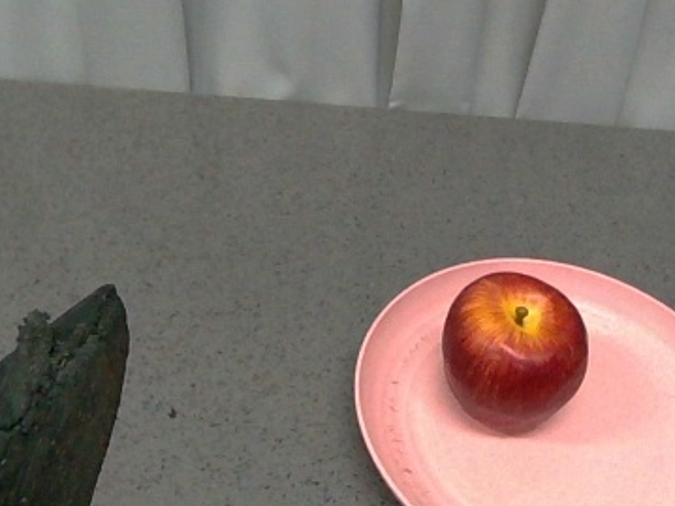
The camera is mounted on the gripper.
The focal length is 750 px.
Which direction, left or right, would you tug the apple to get it farther from the middle of the image? Return JSON. -> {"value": "right"}
Which side of centre, right or left, is the only one the part of the plate at x=634, y=495 is absent from? Return JSON. -> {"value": "left"}
